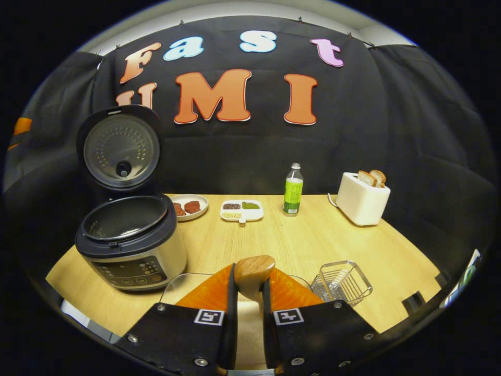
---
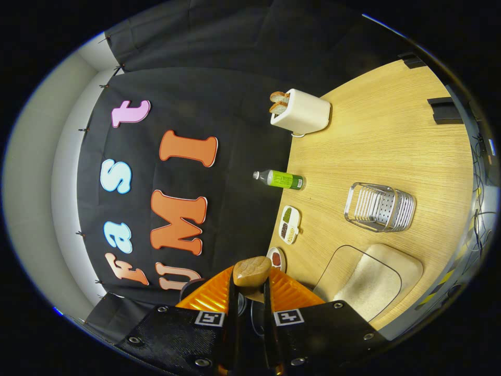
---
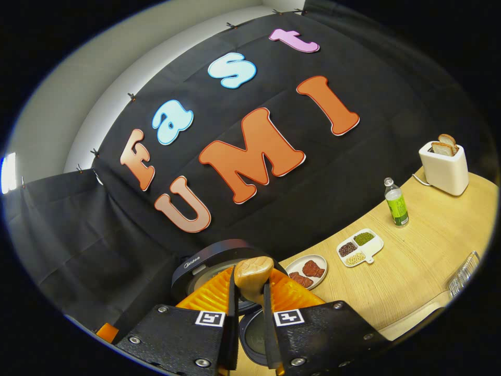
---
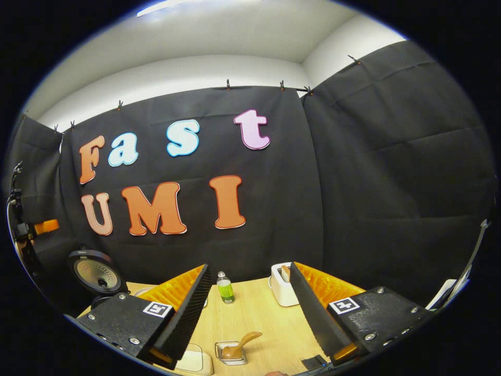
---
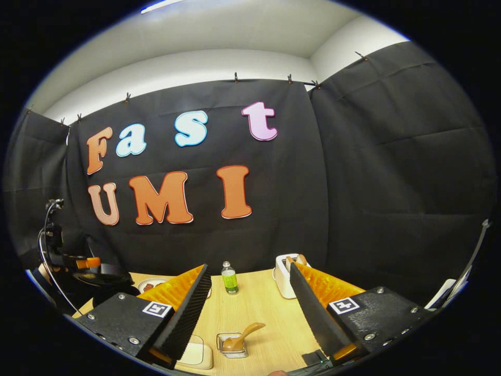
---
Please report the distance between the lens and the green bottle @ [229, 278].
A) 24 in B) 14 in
A) 24 in
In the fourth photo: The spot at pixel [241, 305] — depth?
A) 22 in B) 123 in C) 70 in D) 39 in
A) 22 in
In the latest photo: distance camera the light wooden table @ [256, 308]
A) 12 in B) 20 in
B) 20 in
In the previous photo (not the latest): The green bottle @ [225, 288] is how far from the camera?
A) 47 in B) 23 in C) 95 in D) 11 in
B) 23 in
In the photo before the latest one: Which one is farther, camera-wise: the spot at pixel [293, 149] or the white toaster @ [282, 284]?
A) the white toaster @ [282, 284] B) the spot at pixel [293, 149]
B) the spot at pixel [293, 149]
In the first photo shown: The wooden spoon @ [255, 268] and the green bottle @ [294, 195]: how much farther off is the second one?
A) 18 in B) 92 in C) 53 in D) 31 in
A) 18 in
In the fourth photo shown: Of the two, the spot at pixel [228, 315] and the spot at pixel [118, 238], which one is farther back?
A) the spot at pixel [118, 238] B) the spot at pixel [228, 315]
A) the spot at pixel [118, 238]
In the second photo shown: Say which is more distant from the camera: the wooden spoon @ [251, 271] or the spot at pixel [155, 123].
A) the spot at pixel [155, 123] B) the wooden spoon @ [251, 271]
A) the spot at pixel [155, 123]
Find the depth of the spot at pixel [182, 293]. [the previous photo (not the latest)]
4 in
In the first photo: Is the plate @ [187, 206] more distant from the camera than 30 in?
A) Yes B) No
B) No
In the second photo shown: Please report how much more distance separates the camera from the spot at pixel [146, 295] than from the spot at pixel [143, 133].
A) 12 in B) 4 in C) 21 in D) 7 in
B) 4 in
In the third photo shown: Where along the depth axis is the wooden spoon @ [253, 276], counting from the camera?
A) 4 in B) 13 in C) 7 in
A) 4 in
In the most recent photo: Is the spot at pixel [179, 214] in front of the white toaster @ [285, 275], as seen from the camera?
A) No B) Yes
A) No
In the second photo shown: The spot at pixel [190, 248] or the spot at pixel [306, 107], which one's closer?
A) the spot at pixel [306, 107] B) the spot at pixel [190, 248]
A) the spot at pixel [306, 107]
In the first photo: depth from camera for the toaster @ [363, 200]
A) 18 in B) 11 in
A) 18 in
